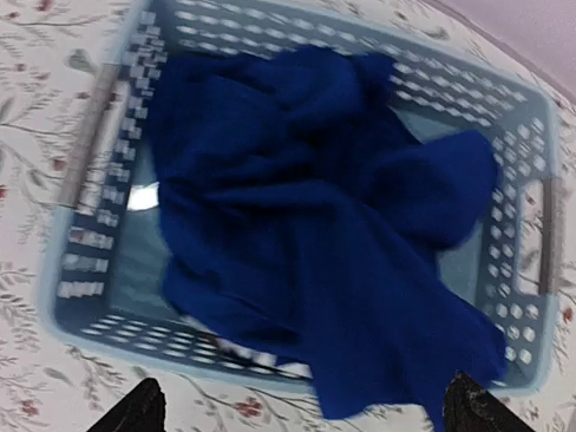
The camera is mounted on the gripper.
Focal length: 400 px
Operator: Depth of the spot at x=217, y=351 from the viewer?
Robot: 8.2 in
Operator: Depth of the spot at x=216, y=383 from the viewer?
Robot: 10.0 in
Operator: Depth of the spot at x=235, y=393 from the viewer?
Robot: 10.1 in
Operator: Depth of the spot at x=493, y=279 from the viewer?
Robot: 10.7 in
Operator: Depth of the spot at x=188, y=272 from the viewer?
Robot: 7.8 in
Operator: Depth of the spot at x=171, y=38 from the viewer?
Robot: 9.7 in
